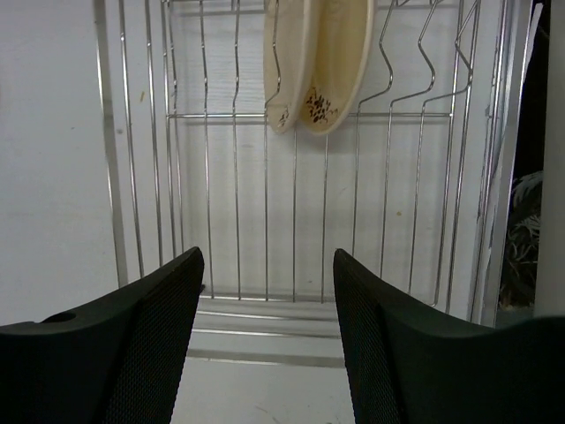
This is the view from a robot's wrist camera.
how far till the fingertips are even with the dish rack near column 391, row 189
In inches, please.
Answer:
about 6.8 inches
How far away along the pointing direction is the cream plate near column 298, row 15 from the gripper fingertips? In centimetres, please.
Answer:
about 15.4 centimetres
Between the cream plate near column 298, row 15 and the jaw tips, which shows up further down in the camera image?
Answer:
the jaw tips
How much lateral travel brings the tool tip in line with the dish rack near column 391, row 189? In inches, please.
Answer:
right by 4.7 inches
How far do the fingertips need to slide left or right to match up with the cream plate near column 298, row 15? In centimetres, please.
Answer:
right by 1.5 centimetres
